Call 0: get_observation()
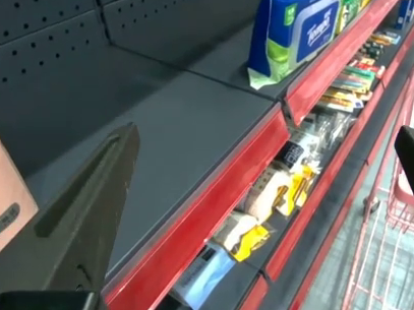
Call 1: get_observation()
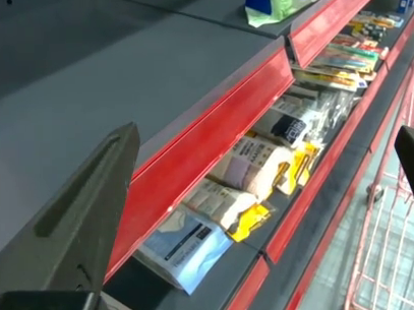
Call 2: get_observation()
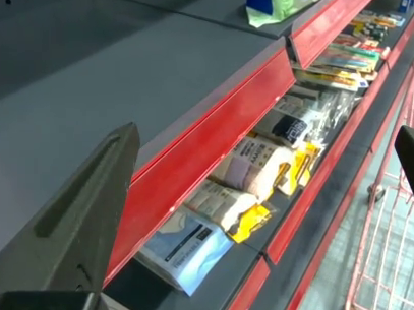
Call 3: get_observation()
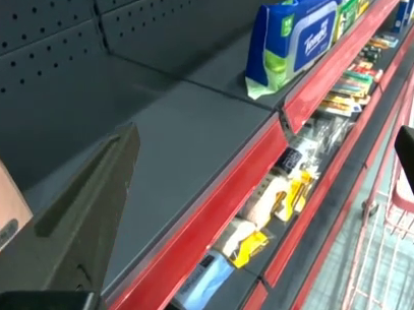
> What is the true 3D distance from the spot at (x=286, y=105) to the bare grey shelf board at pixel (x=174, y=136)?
5.6 inches
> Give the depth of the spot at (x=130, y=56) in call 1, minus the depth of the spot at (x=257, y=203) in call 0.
-16.7 inches
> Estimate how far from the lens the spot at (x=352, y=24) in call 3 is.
22.2 inches
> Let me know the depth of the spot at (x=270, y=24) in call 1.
14.0 inches
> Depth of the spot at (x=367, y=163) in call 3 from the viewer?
55.2 inches
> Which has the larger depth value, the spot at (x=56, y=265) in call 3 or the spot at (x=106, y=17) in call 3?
The spot at (x=106, y=17) in call 3
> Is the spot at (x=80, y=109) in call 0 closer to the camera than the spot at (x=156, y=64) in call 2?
No
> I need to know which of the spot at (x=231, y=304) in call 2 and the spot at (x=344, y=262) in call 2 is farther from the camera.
The spot at (x=344, y=262) in call 2
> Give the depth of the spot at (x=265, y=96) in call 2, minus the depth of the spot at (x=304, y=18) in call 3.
-2.6 inches
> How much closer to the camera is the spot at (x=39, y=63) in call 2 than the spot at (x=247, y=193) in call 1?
14.2 inches
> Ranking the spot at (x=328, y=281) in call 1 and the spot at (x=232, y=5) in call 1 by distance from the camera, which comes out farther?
The spot at (x=328, y=281) in call 1
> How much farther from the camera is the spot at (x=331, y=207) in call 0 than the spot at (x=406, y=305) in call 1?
9.6 inches
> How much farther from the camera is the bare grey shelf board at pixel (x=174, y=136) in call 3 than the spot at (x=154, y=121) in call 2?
5.2 inches
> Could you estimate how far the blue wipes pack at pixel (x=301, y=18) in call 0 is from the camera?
14.7 inches
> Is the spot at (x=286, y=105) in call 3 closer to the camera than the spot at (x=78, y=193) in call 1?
No
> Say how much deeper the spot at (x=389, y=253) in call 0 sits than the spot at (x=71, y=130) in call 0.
31.7 inches
